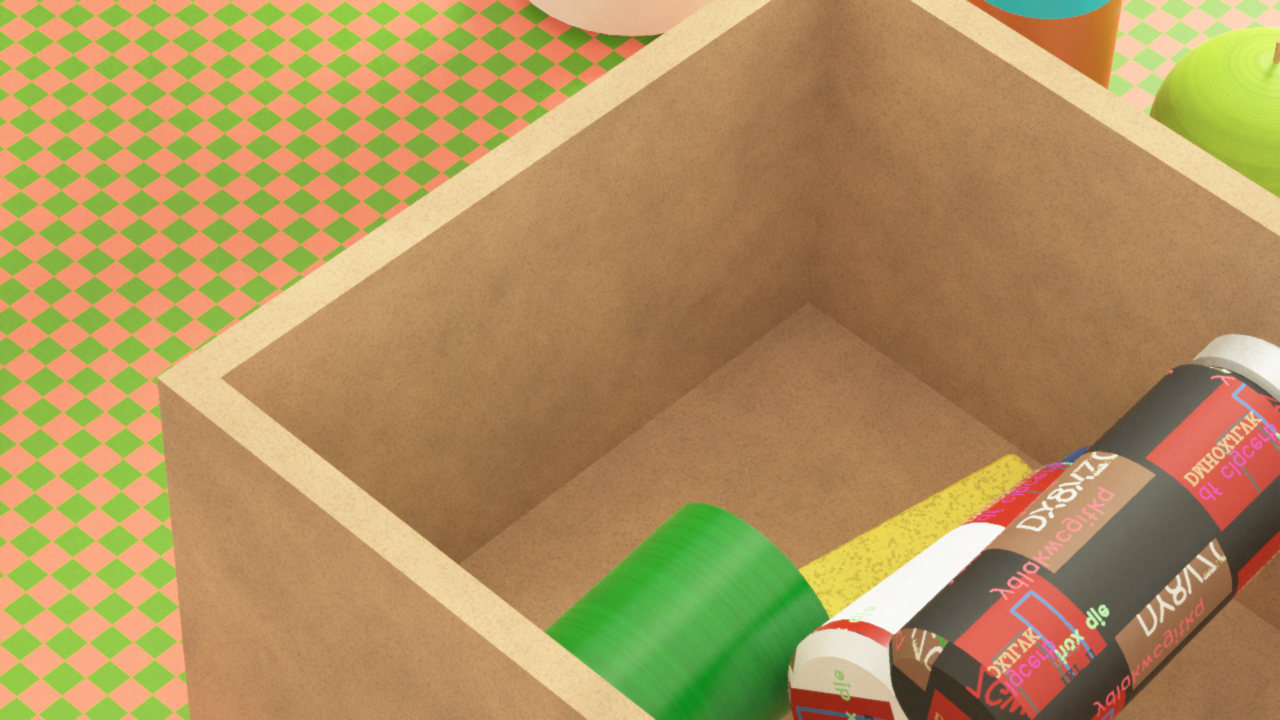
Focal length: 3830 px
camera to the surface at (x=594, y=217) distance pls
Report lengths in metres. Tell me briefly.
Somewhere near 1.25 meters.
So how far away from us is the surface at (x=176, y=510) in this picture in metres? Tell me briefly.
1.18 meters or so.
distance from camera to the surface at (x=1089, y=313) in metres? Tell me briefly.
Roughly 1.28 meters from the viewpoint.
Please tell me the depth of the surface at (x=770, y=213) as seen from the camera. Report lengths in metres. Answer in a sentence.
It's 1.34 meters away.
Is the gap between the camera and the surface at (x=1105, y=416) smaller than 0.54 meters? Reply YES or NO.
NO
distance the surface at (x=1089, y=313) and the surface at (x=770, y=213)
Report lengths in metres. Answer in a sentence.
It comes to 0.12 meters.
